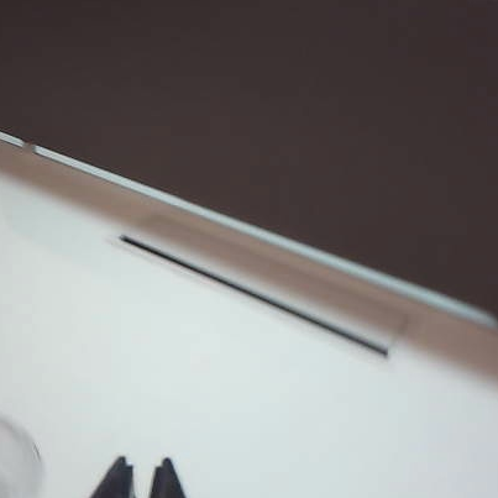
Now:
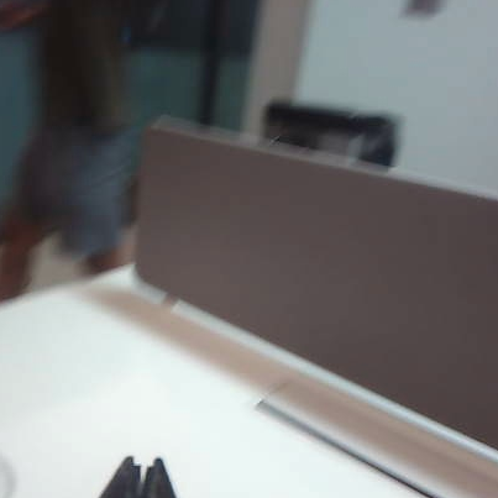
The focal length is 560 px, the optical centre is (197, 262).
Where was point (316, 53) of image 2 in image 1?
out of view
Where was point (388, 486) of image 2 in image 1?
[247, 304]
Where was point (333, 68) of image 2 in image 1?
out of view
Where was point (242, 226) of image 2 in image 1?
[94, 42]
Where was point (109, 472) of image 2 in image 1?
out of view
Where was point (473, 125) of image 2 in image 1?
out of view
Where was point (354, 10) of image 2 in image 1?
out of view
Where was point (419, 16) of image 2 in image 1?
out of view
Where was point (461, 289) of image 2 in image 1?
[324, 89]
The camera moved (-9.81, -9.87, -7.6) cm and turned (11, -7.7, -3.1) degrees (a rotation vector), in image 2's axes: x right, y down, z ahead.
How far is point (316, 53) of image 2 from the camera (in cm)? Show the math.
In image 1: out of view, so can't triangulate
Depth by eye ≈ 236.3 cm
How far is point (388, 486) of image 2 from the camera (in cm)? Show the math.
In image 1: (247, 304)
Lens distortion: small
With the camera's turn undone = (247, 304) rotated by (-11, 7.7, 3.1) degrees = (322, 422)
Disparity in x = 322 - 388 = -66 px
Pixels from centre = 322 - 197 = 125 px
Depth = (focal length × move right - pixels from centre × move ahead) / disparity = (560 × (-9.81) - 125 × (-7.6)) / (-66) = (-5493.6 - (-950)) / (-66) = -4543.6 / (-66) = 68.8 cm
